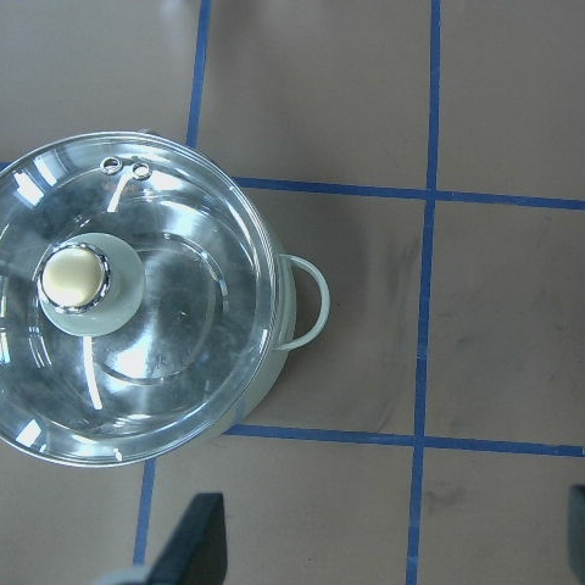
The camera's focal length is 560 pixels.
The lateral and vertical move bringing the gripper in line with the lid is 16.2 centimetres left and 4.5 centimetres up.
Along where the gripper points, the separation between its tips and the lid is 20.8 centimetres.
